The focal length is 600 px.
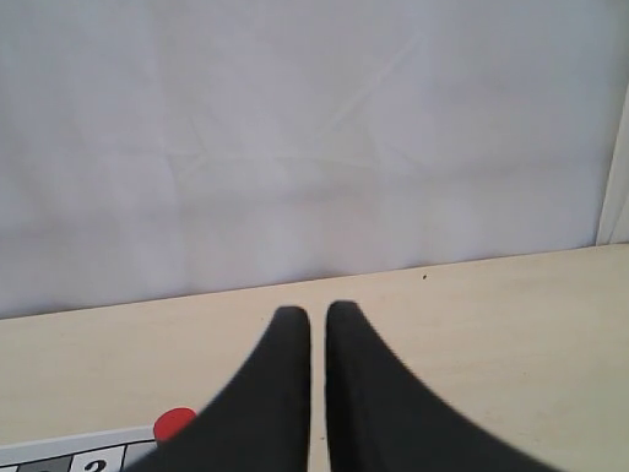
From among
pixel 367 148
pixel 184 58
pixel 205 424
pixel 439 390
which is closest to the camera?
pixel 205 424

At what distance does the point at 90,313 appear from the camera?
712mm

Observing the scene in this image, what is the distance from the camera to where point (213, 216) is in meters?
0.666

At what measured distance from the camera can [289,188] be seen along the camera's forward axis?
649 millimetres

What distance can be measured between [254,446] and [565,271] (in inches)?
25.84

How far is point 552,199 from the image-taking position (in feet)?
2.182

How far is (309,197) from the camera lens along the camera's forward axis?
2.153 ft

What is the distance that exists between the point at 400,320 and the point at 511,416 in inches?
6.06

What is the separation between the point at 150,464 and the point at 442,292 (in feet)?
2.020

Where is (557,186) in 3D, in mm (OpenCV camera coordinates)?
(259, -53, 657)

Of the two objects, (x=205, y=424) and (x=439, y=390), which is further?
(x=439, y=390)

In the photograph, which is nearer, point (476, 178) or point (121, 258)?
point (476, 178)

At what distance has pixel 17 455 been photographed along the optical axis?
0.531m

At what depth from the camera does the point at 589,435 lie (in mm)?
477

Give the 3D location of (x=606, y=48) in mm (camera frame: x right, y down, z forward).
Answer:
(276, -178, 580)

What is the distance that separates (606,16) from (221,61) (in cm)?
36.0

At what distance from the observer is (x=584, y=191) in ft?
2.170

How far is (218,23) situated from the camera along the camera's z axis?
0.553m

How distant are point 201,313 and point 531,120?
1.335 feet

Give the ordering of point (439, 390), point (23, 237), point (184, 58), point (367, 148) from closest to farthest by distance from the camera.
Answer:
point (439, 390)
point (184, 58)
point (367, 148)
point (23, 237)

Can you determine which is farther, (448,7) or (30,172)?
(30,172)

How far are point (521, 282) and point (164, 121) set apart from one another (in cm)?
40.9

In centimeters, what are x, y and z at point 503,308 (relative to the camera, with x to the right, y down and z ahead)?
(19.0, 7.2, 62.3)
